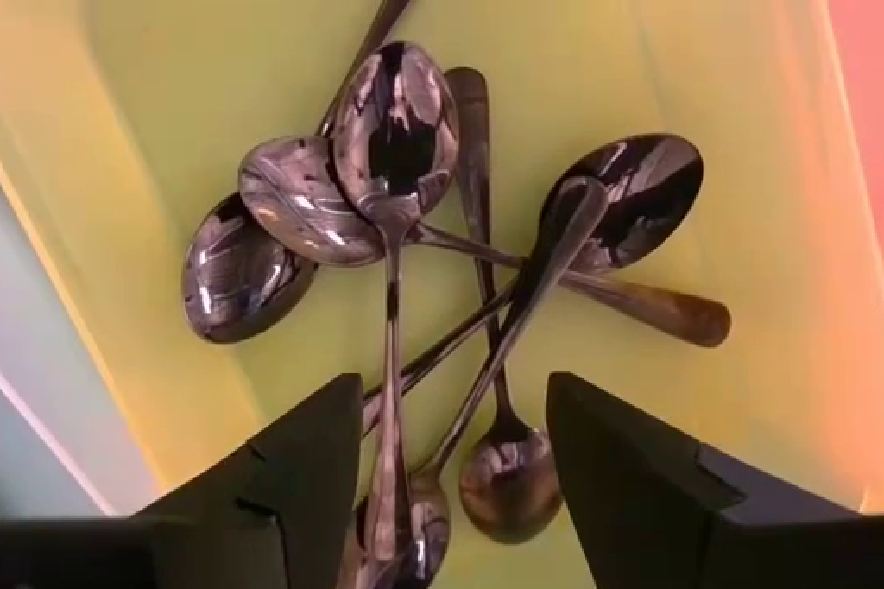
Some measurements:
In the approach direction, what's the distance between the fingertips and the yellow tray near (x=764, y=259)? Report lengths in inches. Approx. 3.8 inches
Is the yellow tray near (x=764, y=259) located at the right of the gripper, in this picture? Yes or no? Yes
